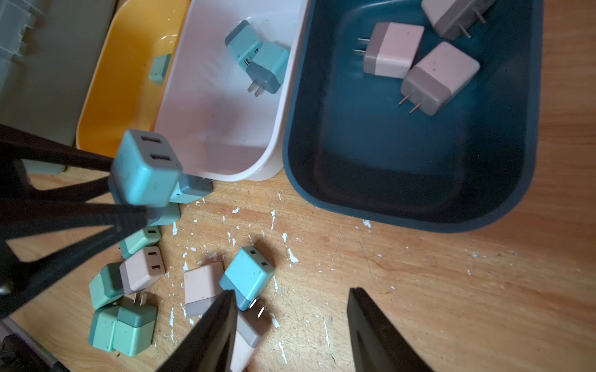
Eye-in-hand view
I'm aiming for the dark blue tray located at (439, 173): left or right from here? right
How far is the teal plug located at (243, 43) beyond where the jaws currently end, along the gripper axis in centimeters? Just the number. 25.7
Would you say the yellow tray located at (123, 101) is left or right of the gripper? left
The teal plug located at (243, 43) right of the gripper? Write 1 for yes and 0 for no. 0
Relative to the claw's center line in the wrist camera, how far up or down is the teal plug located at (243, 43) in centimeters? up 11.7
Per the end effector's camera, does it need to go up or down to point at the yellow tray located at (123, 101)? up
